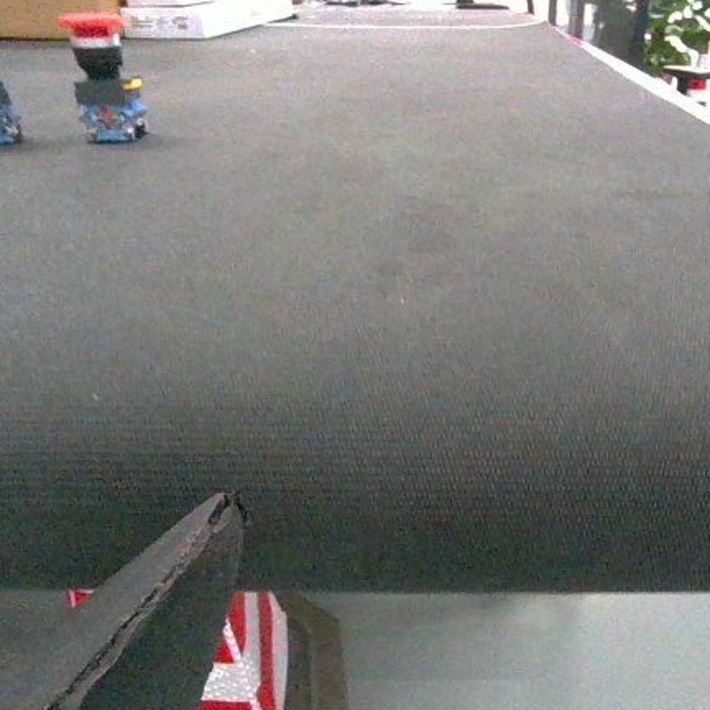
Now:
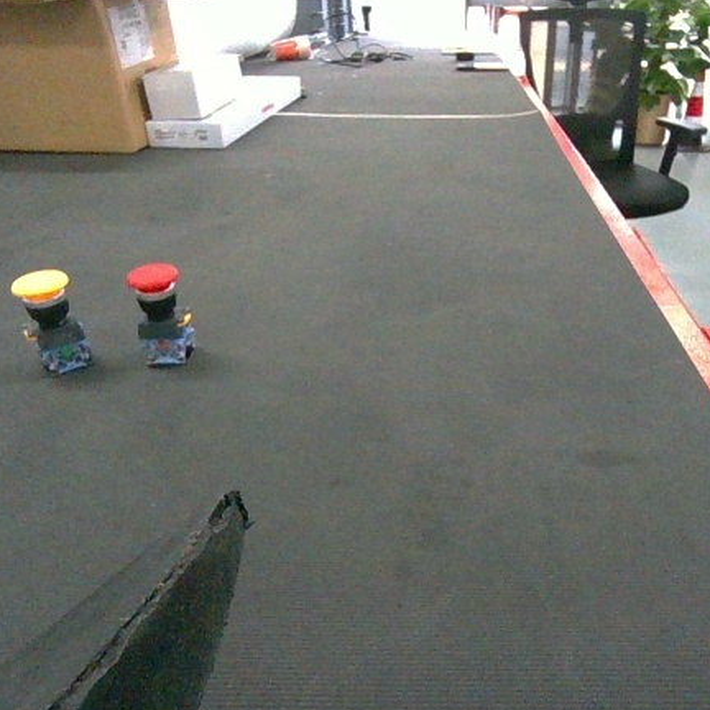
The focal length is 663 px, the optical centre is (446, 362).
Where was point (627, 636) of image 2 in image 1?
[697, 317]
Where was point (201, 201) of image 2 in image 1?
[174, 64]
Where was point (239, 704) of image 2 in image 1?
[151, 373]
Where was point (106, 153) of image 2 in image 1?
hidden
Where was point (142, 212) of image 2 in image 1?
hidden
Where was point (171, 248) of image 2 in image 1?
hidden
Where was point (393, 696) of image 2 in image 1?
[372, 366]
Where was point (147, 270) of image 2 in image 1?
[83, 12]
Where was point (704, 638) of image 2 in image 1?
out of view
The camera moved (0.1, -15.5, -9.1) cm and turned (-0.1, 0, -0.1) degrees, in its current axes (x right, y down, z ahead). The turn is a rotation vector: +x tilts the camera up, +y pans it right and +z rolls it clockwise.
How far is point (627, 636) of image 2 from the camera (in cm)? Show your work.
Match in image 1: (697, 317)
Lens distortion: small
Without the rotation = (697, 317) rotated by (0.1, 0, 0.1) degrees = (697, 316)
Shift in y = 316 - 636 = -320 px
Pixels from centre = 316 - 362 = -46 px
Depth = (focal length * move down - pixels from centre * move ahead) / shift = (663 * (-15.5) - (-46) * (-9.1)) / (-320) = (-10276.5 - 418.6) / (-320) = -10695.1 / (-320) = 33.4 cm
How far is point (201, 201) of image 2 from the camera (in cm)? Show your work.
Match in image 1: (174, 64)
Lens distortion: small
Without the rotation = (174, 64) rotated by (0.1, 0, 0.1) degrees = (174, 62)
Shift in y = 62 - 201 = -139 px
Pixels from centre = 62 - 362 = -300 px
Depth = (focal length * move down - pixels from centre * move ahead) / shift = (663 * (-15.5) - (-300) * (-9.1)) / (-139) = (-10276.5 - 2730) / (-139) = -13006.5 / (-139) = 93.6 cm
